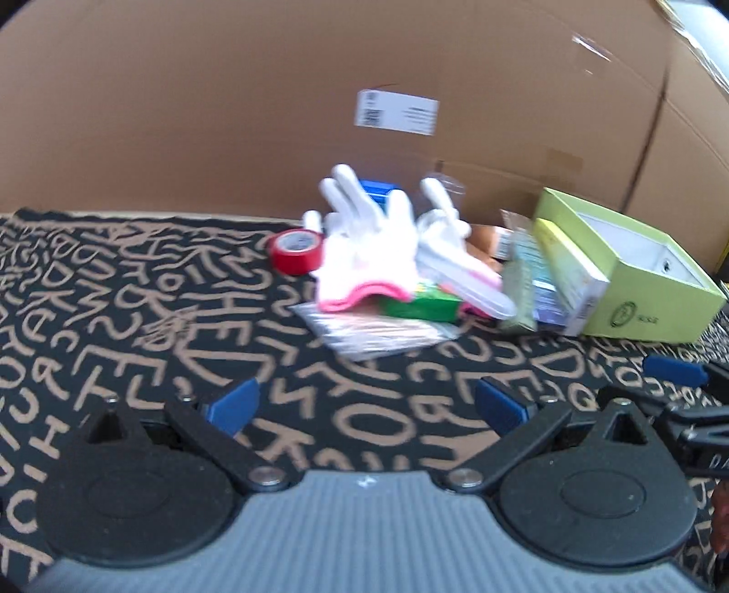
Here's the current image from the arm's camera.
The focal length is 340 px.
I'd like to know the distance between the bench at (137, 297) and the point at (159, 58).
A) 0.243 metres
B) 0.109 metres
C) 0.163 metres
A

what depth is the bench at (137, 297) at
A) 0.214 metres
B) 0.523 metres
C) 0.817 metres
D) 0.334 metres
A

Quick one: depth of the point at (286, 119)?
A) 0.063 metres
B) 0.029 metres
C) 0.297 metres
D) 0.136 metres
C

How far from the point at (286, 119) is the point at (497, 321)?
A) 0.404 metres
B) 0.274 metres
B

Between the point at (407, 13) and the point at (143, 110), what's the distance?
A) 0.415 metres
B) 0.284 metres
B

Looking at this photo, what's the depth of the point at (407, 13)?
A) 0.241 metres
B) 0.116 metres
A

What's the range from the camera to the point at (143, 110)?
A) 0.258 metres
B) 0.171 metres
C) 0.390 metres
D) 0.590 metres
A

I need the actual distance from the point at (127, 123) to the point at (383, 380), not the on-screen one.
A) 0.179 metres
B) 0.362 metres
B

